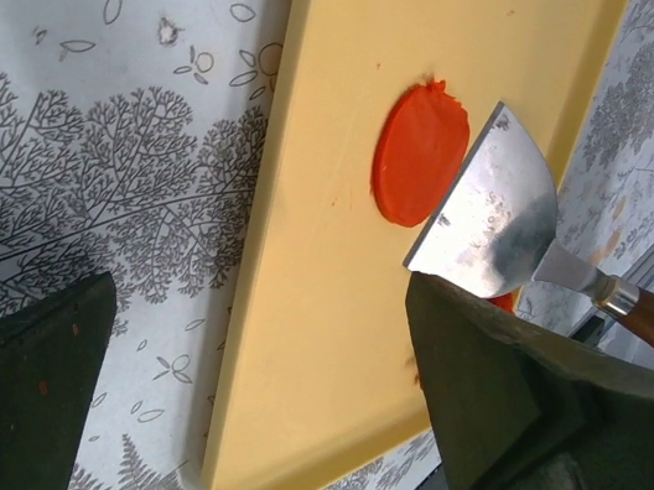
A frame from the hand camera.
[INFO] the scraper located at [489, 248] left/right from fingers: 0.112 m to the right
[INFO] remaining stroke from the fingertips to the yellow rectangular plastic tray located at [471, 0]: 0.119 m
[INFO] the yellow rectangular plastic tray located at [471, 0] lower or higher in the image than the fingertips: higher
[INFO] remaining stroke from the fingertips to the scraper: 0.074 m
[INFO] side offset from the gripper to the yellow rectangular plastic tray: 0.084 m to the right
